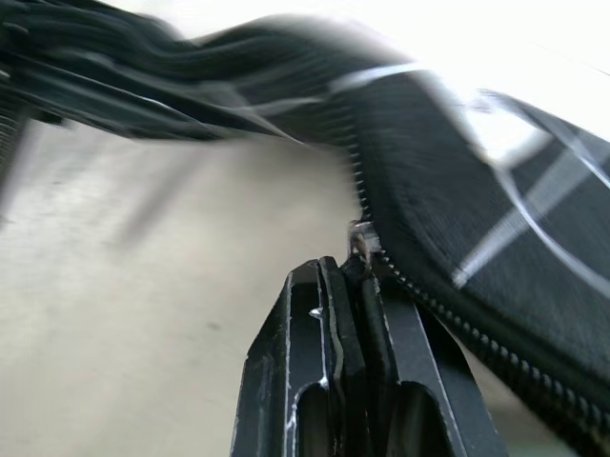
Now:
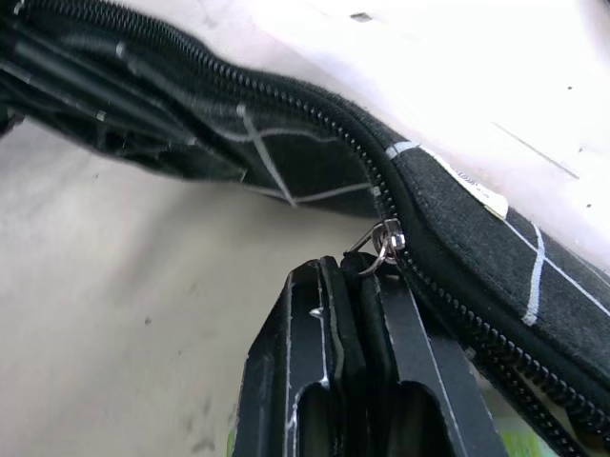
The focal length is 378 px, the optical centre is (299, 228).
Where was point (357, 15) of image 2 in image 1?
out of view
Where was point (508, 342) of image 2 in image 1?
on the gripper
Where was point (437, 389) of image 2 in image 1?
on the gripper
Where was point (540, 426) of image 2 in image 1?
on the gripper
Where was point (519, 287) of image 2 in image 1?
on the gripper
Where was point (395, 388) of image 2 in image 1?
on the gripper
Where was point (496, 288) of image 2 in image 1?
on the gripper
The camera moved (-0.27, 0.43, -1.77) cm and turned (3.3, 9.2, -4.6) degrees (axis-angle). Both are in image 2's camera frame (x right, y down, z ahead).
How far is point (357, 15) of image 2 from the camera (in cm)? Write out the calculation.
Same point in image 1: out of view, so can't triangulate
Depth by eye: about 20.6 cm
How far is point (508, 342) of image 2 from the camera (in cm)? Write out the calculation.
Same point in image 1: it moves with the camera, so can't triangulate
Depth by eye: about 6.6 cm
